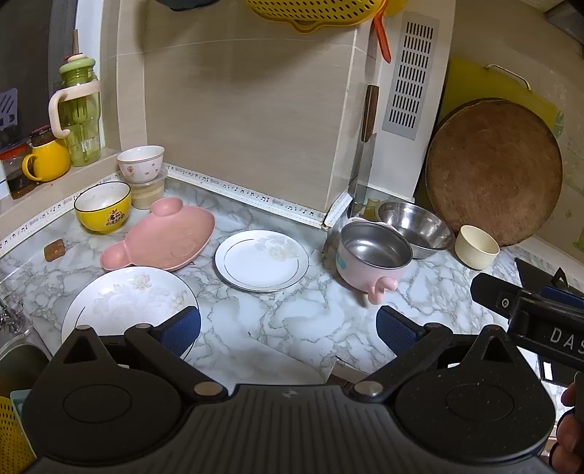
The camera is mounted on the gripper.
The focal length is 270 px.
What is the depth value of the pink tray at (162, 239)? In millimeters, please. 484
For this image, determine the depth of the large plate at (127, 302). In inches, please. 13.9
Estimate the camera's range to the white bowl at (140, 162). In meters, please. 0.483
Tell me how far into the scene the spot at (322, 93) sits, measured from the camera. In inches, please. 14.4
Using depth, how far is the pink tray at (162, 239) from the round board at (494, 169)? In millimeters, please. 725
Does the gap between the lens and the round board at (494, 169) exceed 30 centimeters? Yep.
